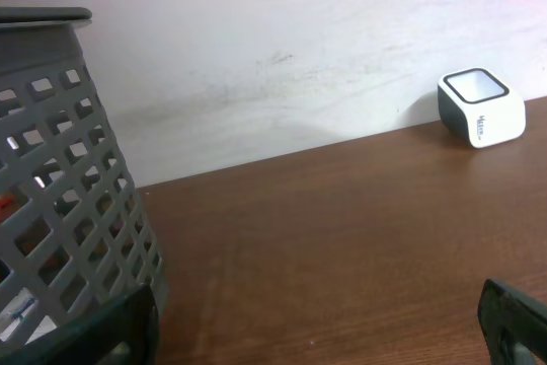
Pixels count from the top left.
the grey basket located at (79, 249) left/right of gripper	left
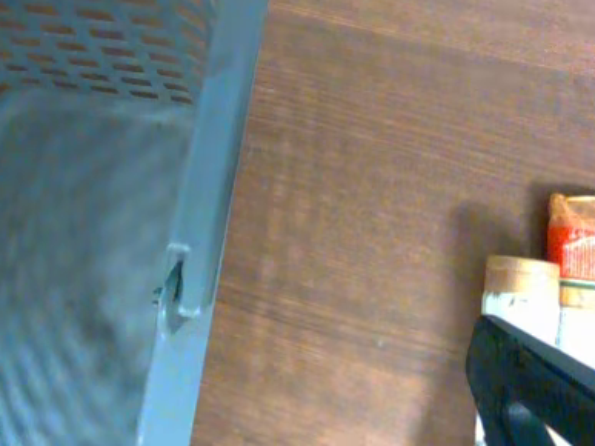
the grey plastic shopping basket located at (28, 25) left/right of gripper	left
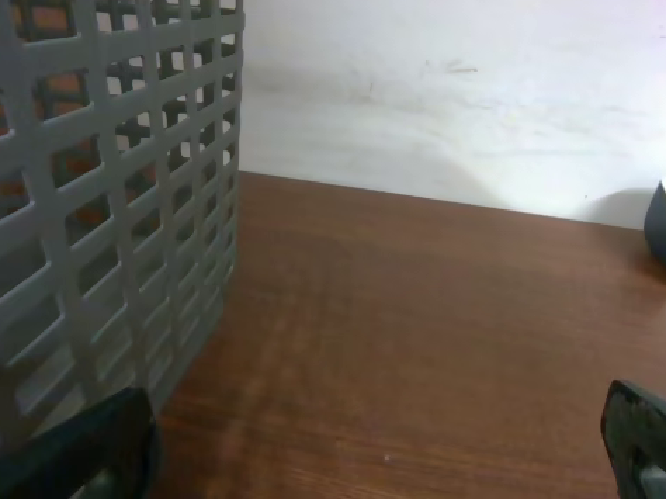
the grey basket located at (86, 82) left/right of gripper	left
